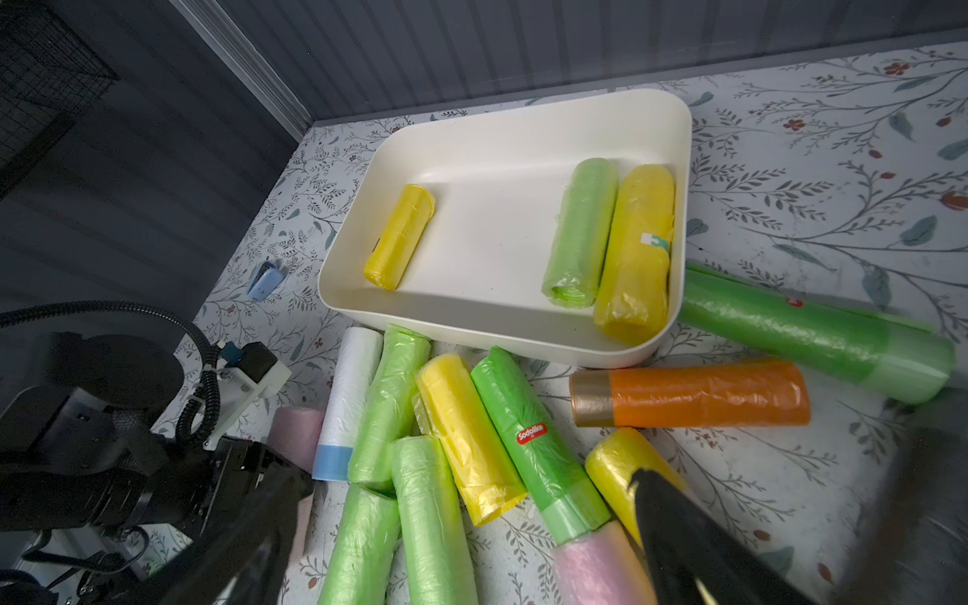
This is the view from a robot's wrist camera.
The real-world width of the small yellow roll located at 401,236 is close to 44 mm.
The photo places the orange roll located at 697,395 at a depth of 239 mm.
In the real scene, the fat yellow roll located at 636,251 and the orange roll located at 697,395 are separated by 115 mm, point to point.
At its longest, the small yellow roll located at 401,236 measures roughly 133 mm.
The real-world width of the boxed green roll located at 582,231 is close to 48 mm.
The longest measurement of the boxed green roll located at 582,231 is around 148 mm.
